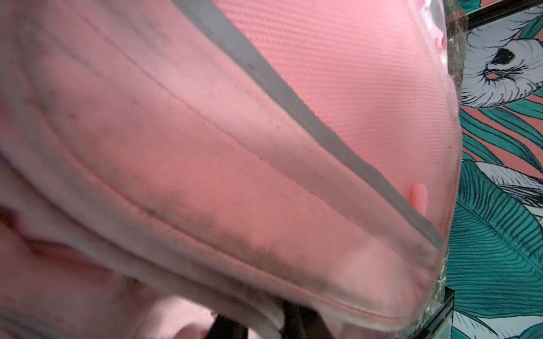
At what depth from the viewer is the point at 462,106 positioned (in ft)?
1.831

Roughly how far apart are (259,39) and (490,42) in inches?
32.09

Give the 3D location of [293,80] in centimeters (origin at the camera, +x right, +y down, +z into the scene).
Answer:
(1.0, -2.8, 6.7)

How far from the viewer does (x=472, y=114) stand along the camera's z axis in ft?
1.775

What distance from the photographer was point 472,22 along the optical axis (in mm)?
533

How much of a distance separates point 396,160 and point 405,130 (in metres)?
0.020

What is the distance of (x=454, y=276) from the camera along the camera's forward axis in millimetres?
556

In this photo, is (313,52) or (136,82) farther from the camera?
(313,52)

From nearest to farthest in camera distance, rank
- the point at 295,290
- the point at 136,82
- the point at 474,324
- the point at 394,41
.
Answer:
the point at 136,82, the point at 295,290, the point at 394,41, the point at 474,324

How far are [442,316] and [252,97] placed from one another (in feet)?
2.470

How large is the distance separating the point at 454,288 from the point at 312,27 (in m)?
0.819

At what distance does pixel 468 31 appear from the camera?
54.7 cm

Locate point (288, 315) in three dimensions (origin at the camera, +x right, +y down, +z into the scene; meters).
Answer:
(0.008, 0.050, 0.067)

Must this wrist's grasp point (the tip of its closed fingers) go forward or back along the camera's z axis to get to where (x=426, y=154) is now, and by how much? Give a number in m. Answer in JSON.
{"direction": "forward", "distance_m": 0.030}

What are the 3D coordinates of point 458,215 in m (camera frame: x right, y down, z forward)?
(0.561, 0.139, 0.552)

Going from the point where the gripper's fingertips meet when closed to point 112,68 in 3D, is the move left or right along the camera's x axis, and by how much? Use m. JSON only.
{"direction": "left", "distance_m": 0.037}

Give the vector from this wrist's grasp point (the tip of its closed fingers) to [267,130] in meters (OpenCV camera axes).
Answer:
(0.001, -0.061, -0.033)

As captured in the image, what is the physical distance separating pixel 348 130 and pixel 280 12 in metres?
0.049

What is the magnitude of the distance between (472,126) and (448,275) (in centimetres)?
41.1

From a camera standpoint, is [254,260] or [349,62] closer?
[254,260]

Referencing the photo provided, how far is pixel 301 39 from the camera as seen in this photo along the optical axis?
0.070 metres

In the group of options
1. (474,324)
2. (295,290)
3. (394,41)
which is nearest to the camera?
(295,290)

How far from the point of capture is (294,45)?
68mm

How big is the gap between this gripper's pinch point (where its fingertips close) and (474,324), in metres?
0.805

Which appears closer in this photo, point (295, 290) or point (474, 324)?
point (295, 290)

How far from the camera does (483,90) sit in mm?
526

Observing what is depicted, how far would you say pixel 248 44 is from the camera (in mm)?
60
